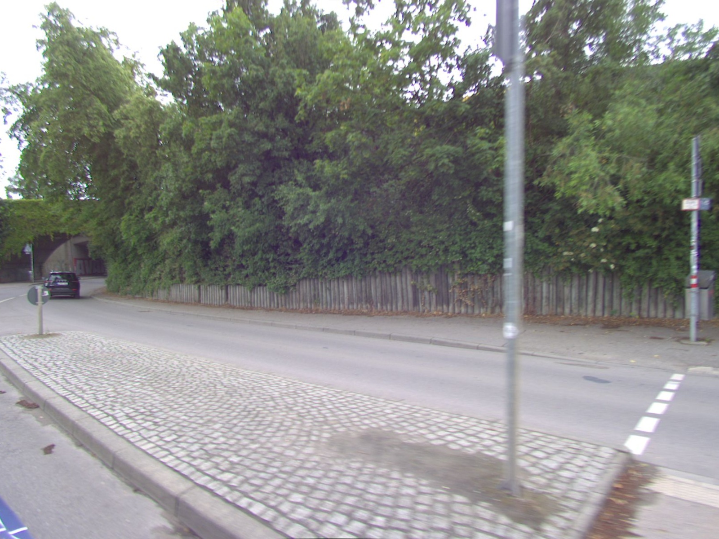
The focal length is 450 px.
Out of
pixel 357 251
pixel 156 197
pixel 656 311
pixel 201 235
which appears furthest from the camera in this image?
pixel 156 197

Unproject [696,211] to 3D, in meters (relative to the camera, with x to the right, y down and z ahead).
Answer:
(5.97, -1.00, 8.28)

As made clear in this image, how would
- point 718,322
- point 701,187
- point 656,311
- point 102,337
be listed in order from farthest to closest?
1. point 656,311
2. point 718,322
3. point 102,337
4. point 701,187

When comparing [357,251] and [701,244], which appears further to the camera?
[357,251]

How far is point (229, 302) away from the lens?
1692 centimetres

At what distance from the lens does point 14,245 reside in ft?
138

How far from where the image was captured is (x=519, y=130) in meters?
2.51

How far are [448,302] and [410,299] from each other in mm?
1086

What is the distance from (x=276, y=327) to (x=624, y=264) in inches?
340

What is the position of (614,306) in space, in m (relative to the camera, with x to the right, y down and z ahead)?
(5.91, 0.82, 10.75)

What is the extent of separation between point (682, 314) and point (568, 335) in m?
3.27

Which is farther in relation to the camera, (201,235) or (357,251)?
(201,235)

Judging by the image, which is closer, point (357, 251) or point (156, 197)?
point (357, 251)

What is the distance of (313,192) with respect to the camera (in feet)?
38.7

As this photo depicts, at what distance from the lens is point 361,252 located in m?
13.3

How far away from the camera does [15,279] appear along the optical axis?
4490 centimetres

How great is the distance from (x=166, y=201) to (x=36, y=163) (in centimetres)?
1383

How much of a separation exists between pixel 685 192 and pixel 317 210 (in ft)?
27.7

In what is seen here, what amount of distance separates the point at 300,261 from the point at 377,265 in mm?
3104

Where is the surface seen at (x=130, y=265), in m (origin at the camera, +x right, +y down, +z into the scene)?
(-12.08, -0.22, 23.07)

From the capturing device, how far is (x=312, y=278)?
14.5 meters

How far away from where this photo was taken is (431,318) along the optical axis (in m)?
11.7

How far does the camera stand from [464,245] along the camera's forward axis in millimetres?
11484
